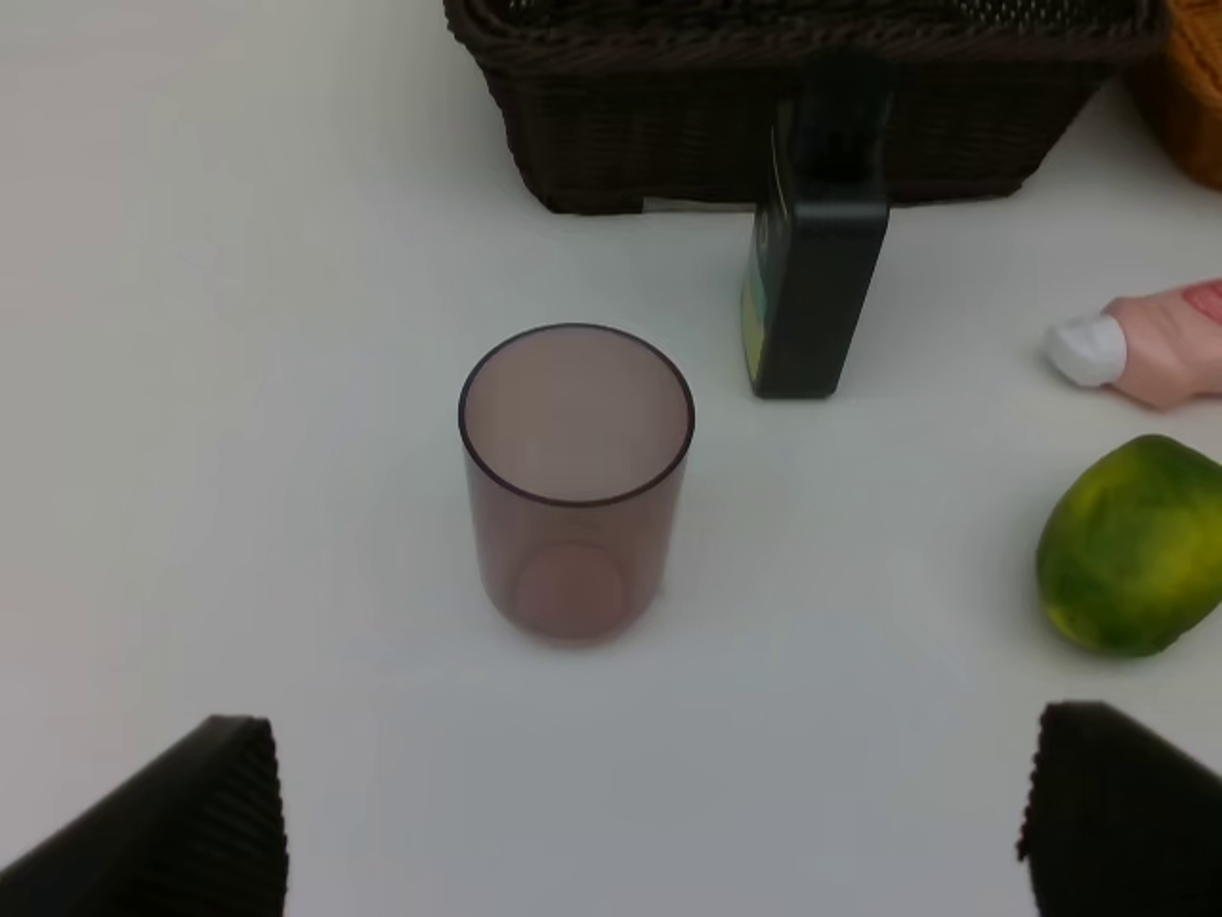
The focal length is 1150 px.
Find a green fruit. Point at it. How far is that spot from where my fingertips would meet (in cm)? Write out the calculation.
Where the fingertips would meet: pixel (653, 748), depth ≈ 12.4 cm
Green fruit: pixel (1137, 545), depth ≈ 39.5 cm
Ahead = object depth - fingertip depth = 39.5 - 12.4 = 27.1 cm
Right of the fingertips ≈ 17.1 cm
Down from the fingertips ≈ -0.3 cm
Distance = √(ahead² + right² + down²) = √(27.1² + 17.1² + (-0.3)²) = 32.0 cm
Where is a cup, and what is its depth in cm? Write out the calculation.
Location: (575, 480)
Edges: (466, 460), (676, 506)
Span in pixels = √((676 - 466)² + (506 - 460)²) = 215 px
Physical span ≈ 7.0 cm
Distance = focal length × physical span / span in pixels = 1150 × 7.0 / 215 = 37.4 cm
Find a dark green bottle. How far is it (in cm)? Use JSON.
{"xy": [821, 251], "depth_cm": 42.9}
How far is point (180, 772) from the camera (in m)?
0.104
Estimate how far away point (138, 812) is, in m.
0.097
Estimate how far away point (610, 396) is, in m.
0.391
